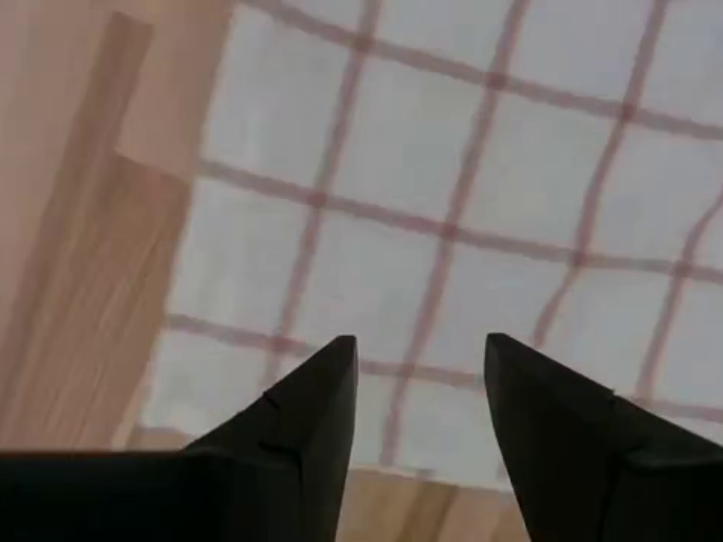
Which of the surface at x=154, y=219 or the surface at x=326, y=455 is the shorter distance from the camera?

surface at x=326, y=455

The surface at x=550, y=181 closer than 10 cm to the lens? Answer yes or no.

no

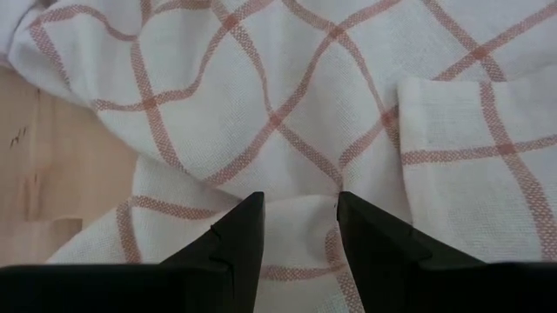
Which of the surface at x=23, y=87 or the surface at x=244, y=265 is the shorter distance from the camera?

surface at x=244, y=265

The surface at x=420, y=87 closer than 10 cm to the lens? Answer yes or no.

no

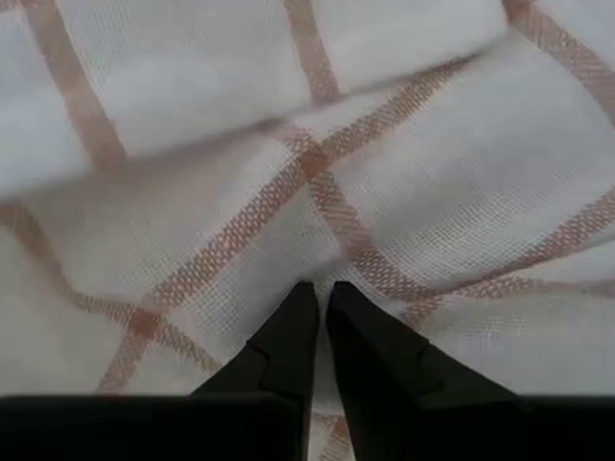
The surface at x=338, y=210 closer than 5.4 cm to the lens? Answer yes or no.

no

